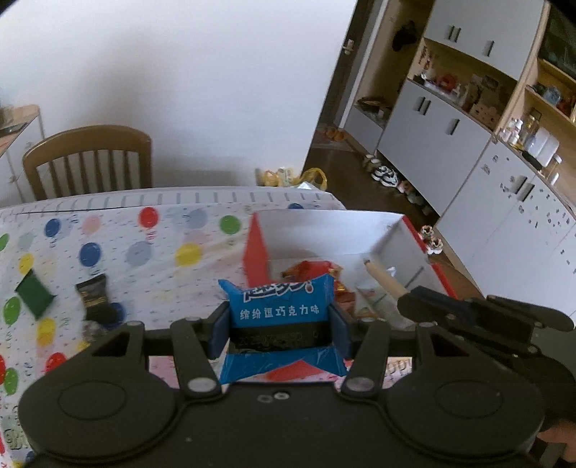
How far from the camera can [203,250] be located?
432 mm

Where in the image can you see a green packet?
[34, 293]

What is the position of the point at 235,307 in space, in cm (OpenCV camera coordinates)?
(-2.5, 3.2, 13.7)

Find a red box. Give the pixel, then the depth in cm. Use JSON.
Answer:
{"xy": [257, 248], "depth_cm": 34.8}

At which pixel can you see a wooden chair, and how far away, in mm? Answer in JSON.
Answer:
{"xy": [90, 142], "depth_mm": 590}

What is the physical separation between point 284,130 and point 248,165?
25.0 centimetres

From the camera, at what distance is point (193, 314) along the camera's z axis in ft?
1.156

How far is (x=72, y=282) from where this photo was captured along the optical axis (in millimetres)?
324

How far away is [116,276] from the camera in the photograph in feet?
1.167

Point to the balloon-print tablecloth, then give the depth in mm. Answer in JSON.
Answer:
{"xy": [144, 252], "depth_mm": 398}

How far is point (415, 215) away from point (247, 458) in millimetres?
2360

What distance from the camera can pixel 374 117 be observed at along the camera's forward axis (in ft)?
7.782

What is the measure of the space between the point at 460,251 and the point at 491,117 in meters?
1.062

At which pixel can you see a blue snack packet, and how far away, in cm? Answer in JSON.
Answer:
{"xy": [281, 306], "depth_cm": 13.8}

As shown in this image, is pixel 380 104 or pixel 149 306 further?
pixel 380 104

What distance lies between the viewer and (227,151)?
1.174 metres

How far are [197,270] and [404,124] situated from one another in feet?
7.486

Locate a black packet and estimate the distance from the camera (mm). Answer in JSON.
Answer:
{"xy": [94, 299], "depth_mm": 297}

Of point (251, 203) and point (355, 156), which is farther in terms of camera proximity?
point (355, 156)

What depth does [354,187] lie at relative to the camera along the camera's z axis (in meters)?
2.158

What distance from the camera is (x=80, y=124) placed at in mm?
789

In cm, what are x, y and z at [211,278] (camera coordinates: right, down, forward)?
(-10.9, 5.1, 39.9)

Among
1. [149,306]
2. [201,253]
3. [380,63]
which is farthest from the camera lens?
[380,63]
